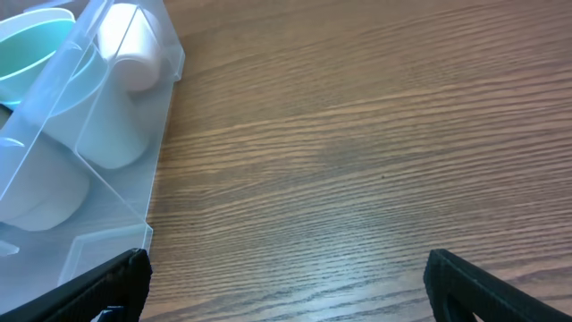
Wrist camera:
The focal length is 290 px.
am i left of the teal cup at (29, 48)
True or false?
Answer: false
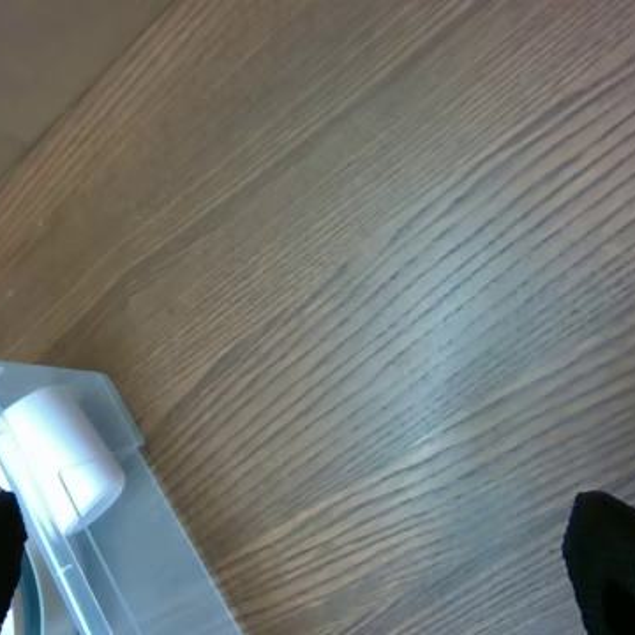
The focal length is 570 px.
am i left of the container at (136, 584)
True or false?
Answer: false
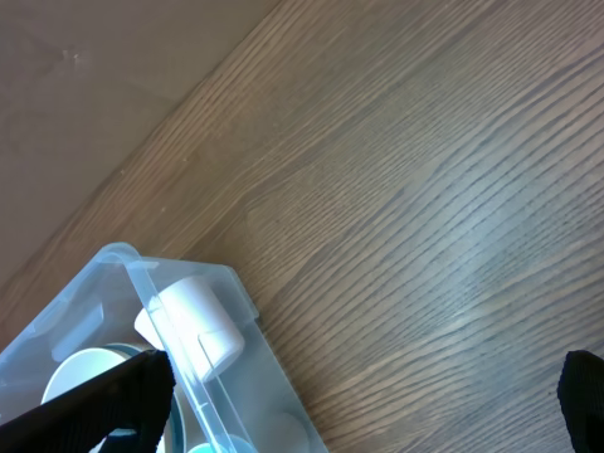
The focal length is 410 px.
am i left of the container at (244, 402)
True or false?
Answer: false
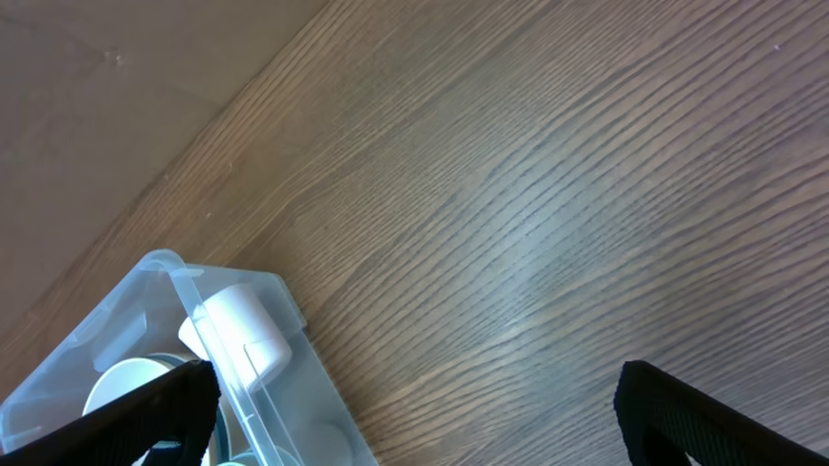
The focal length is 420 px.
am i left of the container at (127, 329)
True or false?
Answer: false
